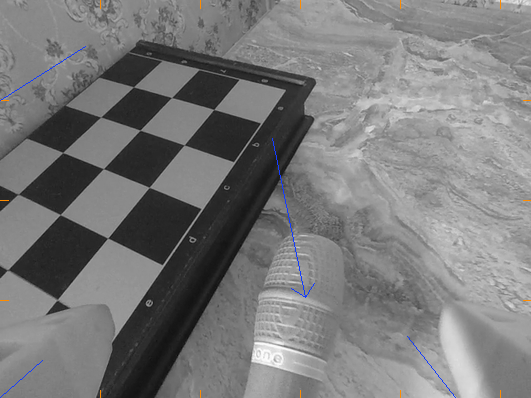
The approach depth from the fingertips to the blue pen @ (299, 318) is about 4.6cm.
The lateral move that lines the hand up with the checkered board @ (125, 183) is 9.7cm to the left.
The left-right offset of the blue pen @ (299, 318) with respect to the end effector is 1.2cm to the right.
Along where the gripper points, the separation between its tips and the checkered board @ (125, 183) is 12.6cm.
